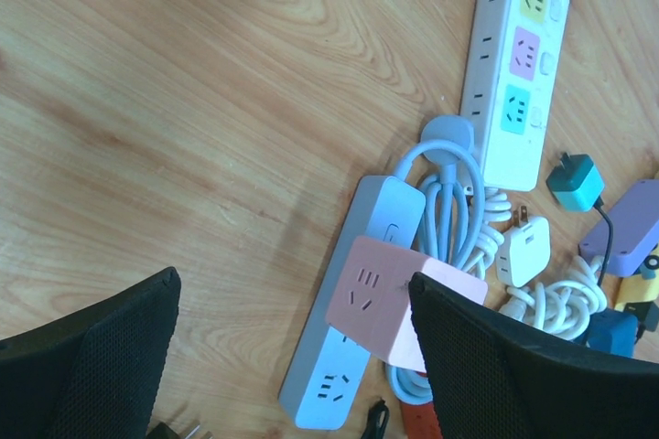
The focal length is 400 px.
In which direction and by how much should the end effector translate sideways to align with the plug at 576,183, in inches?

right: 10.7 in

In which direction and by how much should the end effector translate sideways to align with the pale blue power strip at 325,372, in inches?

right: 0.8 in

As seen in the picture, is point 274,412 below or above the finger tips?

below

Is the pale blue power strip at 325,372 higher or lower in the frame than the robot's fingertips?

lower

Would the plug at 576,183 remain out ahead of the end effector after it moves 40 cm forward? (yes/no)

no

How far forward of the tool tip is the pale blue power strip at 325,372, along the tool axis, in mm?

8 mm

